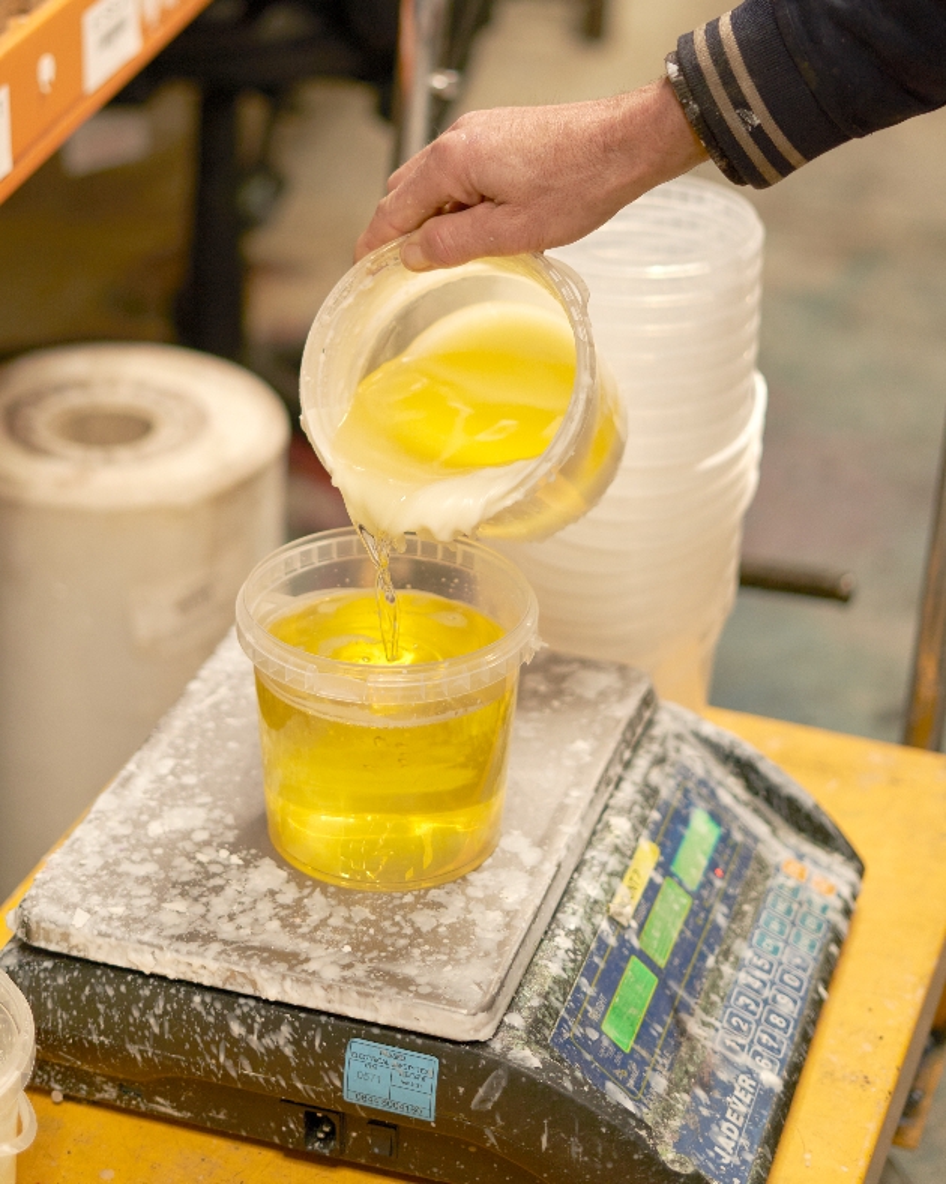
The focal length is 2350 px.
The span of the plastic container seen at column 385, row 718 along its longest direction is 153 millimetres.
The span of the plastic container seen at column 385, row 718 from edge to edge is 108 millimetres.
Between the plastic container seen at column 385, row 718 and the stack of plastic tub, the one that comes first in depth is the plastic container.
